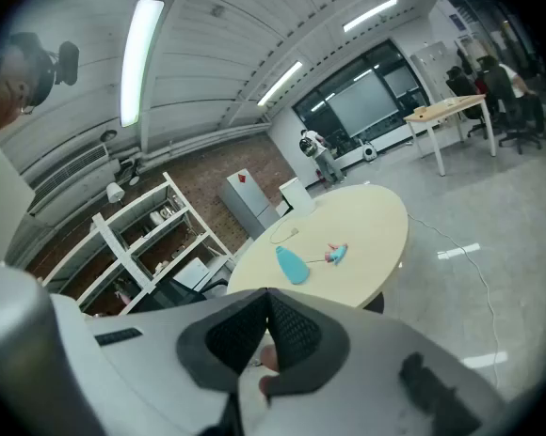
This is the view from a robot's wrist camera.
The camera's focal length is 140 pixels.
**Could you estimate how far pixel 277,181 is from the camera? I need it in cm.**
426.8 cm

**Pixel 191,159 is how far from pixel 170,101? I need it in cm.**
125.3 cm

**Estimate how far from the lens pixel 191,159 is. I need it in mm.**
2626 mm

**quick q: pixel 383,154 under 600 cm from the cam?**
yep

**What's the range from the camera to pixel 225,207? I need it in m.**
2.885 m

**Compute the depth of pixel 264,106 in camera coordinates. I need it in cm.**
371.1 cm

